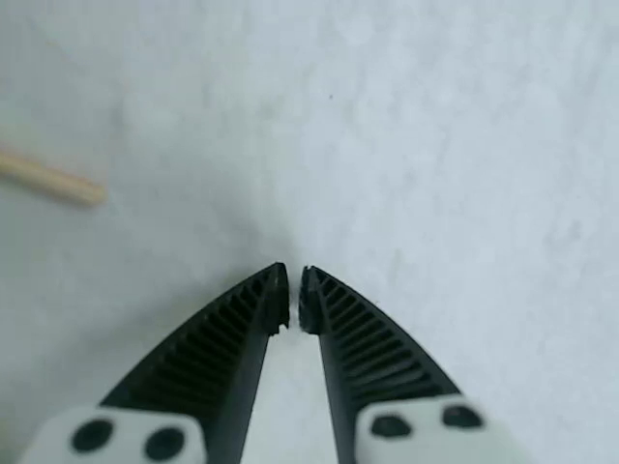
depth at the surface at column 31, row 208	125 millimeters.
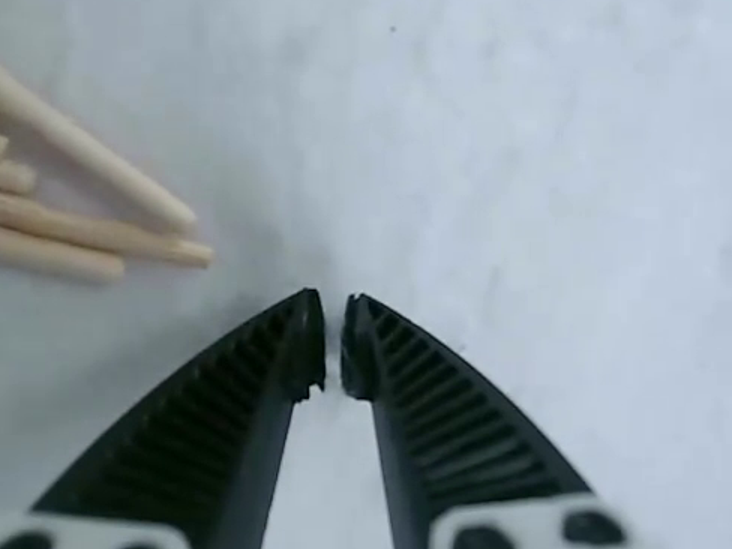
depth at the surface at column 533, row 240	161 millimeters.
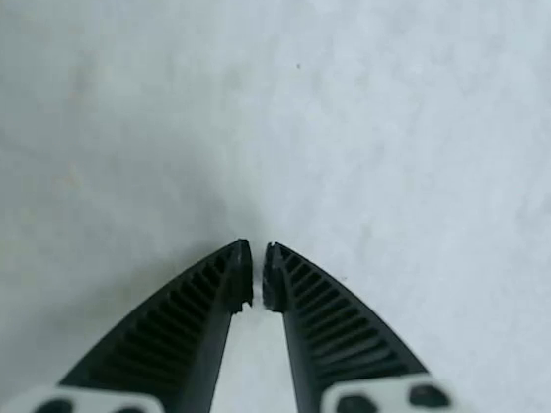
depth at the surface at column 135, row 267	137 millimeters.
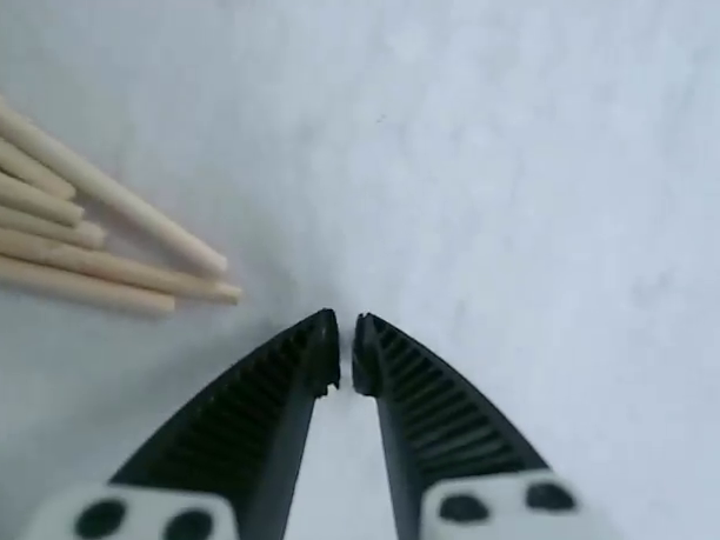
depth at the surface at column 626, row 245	181 millimeters.
